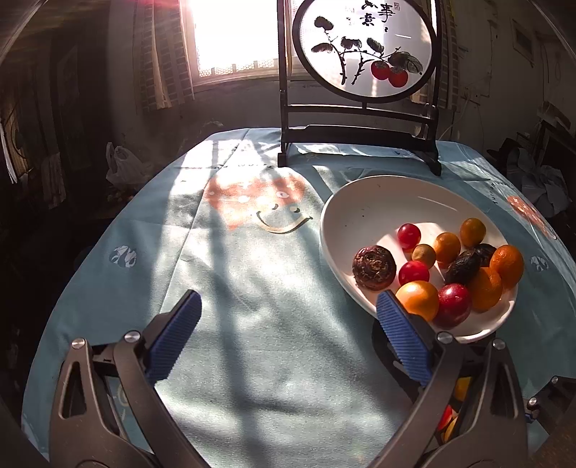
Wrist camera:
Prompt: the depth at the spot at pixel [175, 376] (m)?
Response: The camera is 0.13 m from the spot at pixel [175, 376].

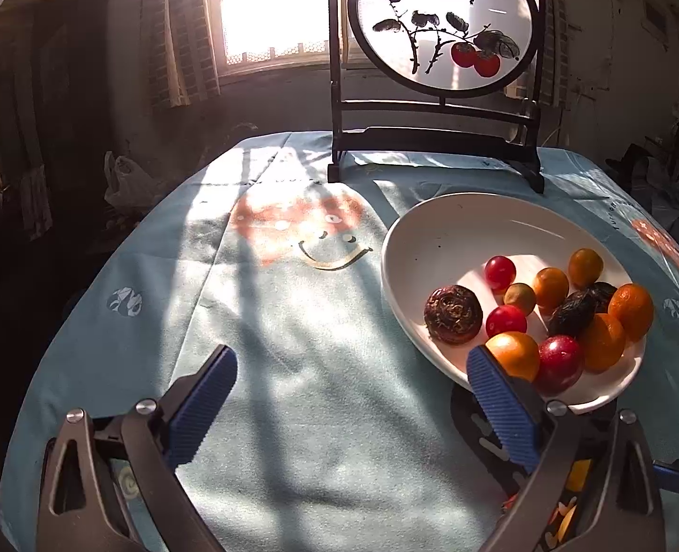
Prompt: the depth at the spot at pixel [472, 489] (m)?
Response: The camera is 0.12 m from the spot at pixel [472, 489].

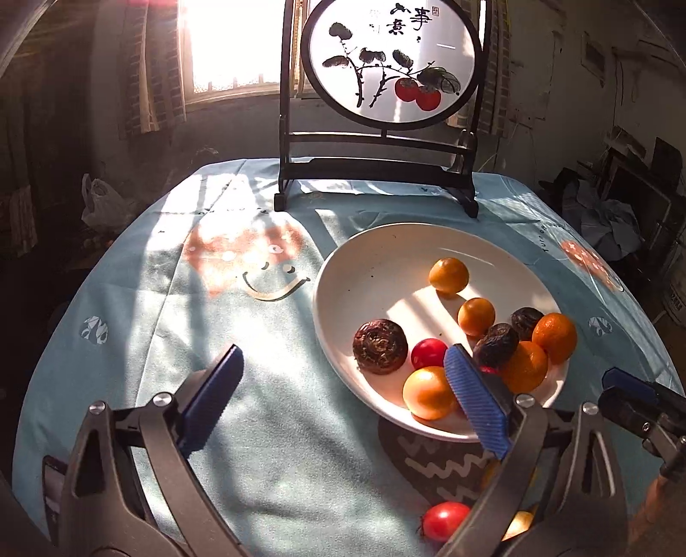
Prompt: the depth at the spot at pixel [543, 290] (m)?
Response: The camera is 0.24 m from the spot at pixel [543, 290].

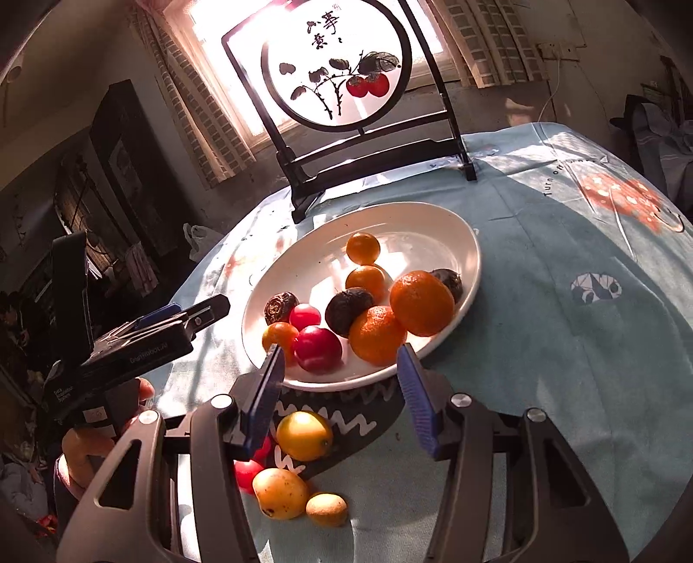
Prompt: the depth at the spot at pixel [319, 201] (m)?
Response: The camera is 0.58 m from the spot at pixel [319, 201].

